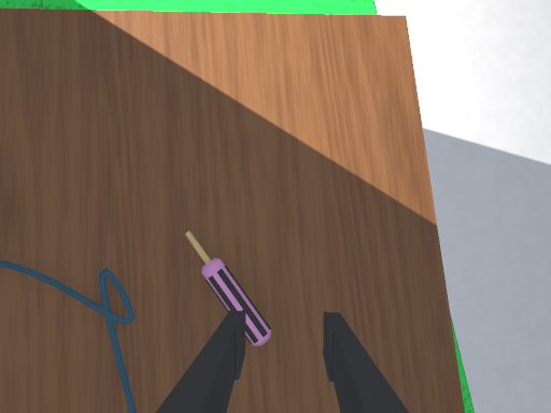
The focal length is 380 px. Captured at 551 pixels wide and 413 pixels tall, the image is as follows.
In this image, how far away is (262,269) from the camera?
321 mm

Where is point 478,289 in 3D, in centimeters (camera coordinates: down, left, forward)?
(29.4, -71.6, 133.1)

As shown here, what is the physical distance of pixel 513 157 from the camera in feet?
4.712

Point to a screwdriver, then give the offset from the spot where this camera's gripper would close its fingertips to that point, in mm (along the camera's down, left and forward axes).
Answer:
(232,295), offset (23, 37, 157)

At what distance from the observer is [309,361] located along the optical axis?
0.315m

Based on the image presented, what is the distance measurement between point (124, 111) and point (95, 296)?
0.156m

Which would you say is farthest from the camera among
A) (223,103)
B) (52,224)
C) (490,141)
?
(490,141)

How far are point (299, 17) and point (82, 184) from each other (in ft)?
0.822

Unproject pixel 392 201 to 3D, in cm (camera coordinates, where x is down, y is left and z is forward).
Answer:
(-0.4, -10.8, 34.9)

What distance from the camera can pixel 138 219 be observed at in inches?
12.29

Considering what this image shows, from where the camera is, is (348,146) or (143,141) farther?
(348,146)

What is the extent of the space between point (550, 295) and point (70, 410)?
1.594 metres

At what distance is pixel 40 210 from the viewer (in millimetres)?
302

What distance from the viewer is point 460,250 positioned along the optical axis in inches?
52.93

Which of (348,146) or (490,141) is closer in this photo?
(348,146)

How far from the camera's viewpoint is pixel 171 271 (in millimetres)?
310

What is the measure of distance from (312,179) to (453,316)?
3.921ft

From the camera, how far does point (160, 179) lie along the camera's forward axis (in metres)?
0.320
